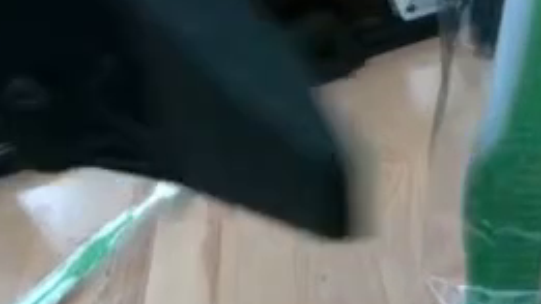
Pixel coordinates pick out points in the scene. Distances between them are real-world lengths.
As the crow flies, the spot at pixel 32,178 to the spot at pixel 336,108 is 263 millimetres.
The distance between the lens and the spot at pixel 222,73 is 73 millimetres.
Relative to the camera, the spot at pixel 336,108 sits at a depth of 520 millimetres.
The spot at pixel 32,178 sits 604 millimetres from the camera.
